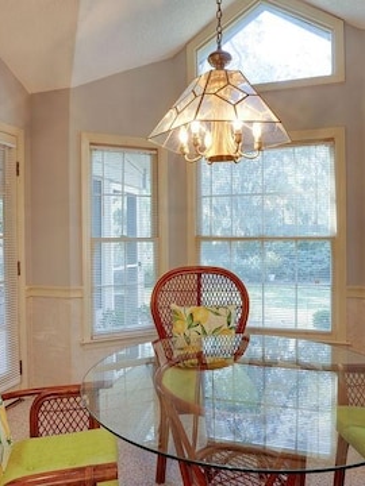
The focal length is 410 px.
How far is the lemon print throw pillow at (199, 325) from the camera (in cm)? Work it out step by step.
Edge pixels: (171, 323), (236, 324)
Physical size ≈ 38.2 cm
Size in the image = √((236 − 171)² + (324 − 323)²) = 65 px
Depth = focal length × physical size / size in the image = 410 × 38.2 / 65 = 241.0 cm
